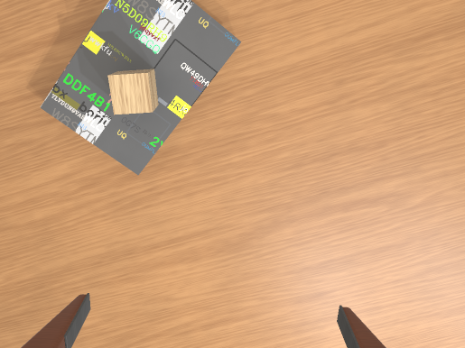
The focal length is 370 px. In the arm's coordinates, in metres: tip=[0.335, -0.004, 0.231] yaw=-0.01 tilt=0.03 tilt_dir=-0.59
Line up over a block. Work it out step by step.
Block: pixel (133, 91)
Spot straight below the gripper: (215, 131)
Error right in the image ~ -0.073 m
Error up in the image ~ 0.048 m
Image right, in the arm's axes = (cos(yaw), sin(yaw)) = (cos(-0.01), sin(-0.01)) = (1.000, -0.010)
Image up, in the arm's axes = (-sin(yaw), cos(yaw)) = (0.010, 1.000)
Move = error right * image right + error up * image up = -0.073 * (1.000, -0.010) + 0.048 * (0.010, 1.000) = (-0.073, 0.049) m
New position = tip + move = (0.335, -0.004) + (-0.073, 0.049) = (0.262, 0.045) m
Length of the move = sqrt((-0.073)**2 + 0.049**2) = 0.088 m
Lined up before the move (within 0.02 m)? 0.088 >= 0.02, so no
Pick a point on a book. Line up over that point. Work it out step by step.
Book: pixel (138, 42)
Spot straight below the gripper: (215, 131)
Error right in the image ~ -0.075 m
Error up in the image ~ 0.088 m
Image right, in the arm's axes = (cos(yaw), sin(yaw)) = (cos(-0.01), sin(-0.01)) = (1.000, -0.010)
Image up, in the arm's axes = (-sin(yaw), cos(yaw)) = (0.010, 1.000)
Move = error right * image right + error up * image up = -0.075 * (1.000, -0.010) + 0.088 * (0.010, 1.000) = (-0.074, 0.089) m
New position = tip + move = (0.335, -0.004) + (-0.074, 0.089) = (0.261, 0.085) m
Length of the move = sqrt((-0.074)**2 + 0.089**2) = 0.116 m
Lined up before the move (within 0.02 m)? 0.116 >= 0.02, so no
